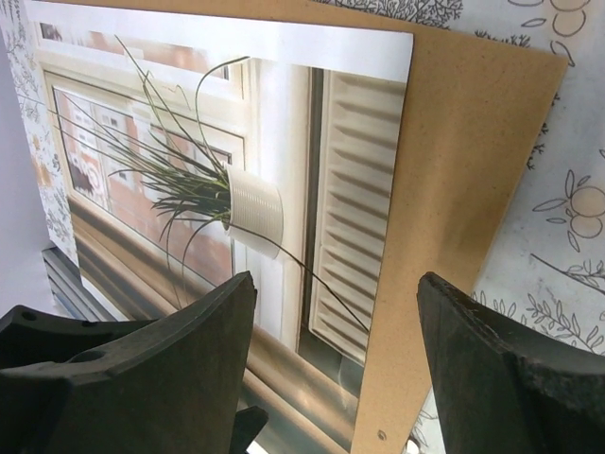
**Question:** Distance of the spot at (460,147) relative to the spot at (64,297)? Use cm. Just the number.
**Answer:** 62.2

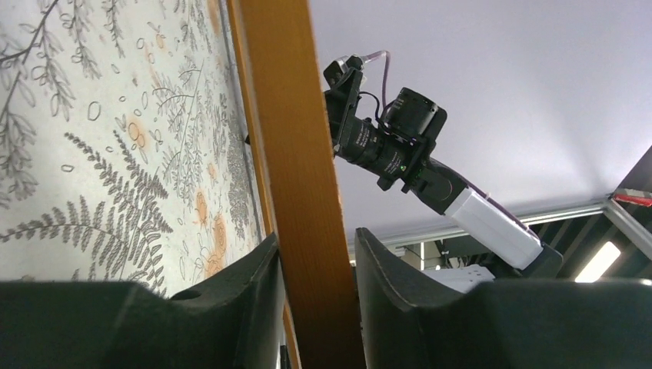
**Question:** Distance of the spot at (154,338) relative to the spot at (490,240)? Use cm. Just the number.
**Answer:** 53.8

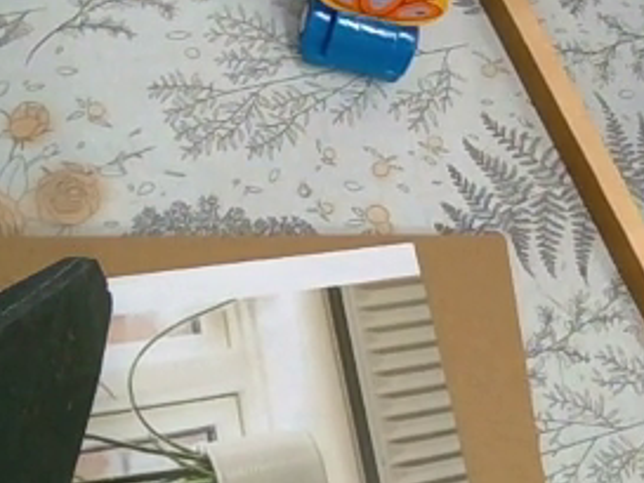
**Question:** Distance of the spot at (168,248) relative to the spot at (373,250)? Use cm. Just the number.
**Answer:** 9.4

